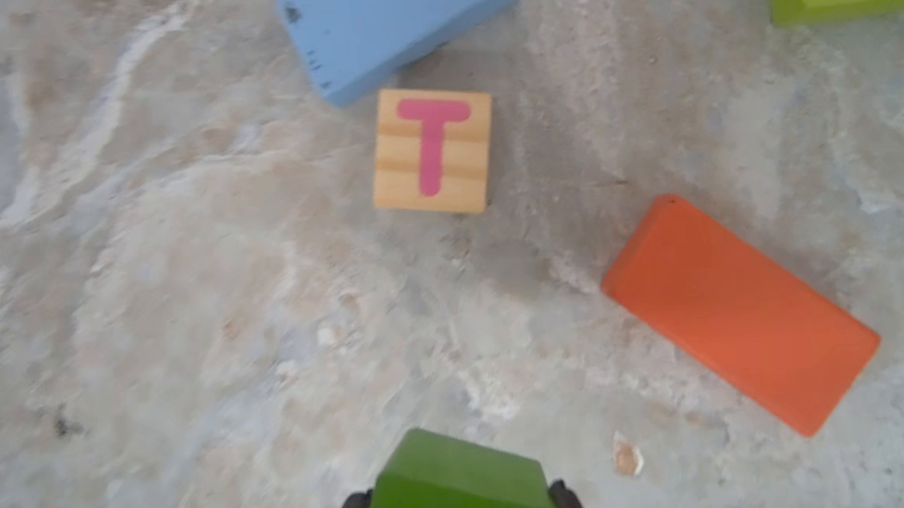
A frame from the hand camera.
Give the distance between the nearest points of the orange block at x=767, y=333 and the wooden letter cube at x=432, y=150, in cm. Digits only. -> 4
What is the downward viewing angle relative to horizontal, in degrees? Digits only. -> 81
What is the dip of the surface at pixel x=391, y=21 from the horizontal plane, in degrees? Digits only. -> 1
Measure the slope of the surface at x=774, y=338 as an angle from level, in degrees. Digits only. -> 1
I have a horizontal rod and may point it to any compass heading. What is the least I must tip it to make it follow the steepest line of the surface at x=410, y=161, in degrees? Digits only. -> 0
